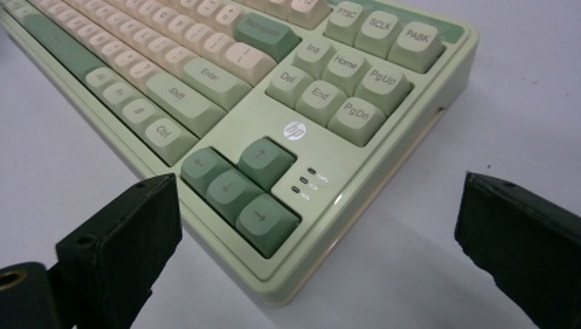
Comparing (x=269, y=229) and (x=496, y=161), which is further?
(x=496, y=161)

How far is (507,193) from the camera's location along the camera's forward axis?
0.07m

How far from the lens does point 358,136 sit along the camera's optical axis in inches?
4.70

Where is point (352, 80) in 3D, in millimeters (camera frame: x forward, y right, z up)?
(130, 27, 37)

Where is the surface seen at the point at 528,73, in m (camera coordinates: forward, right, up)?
(0.155, 0.125, 0.048)

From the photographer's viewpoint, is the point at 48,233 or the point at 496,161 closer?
the point at 496,161

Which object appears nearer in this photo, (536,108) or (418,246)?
(418,246)

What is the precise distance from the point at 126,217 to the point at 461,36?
152 mm

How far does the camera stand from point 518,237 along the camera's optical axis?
0.07 metres

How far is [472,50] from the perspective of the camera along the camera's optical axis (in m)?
0.14

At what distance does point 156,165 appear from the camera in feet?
0.45

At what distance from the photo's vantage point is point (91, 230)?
0.06 meters

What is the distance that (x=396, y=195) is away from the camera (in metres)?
0.13

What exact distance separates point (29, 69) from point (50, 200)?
0.493ft

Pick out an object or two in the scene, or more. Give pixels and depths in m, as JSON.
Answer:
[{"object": "arrow keys", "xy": [236, 183], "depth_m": 0.118}]

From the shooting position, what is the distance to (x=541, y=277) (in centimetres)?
6.3

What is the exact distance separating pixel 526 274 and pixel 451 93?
0.330 ft

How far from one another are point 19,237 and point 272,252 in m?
0.14
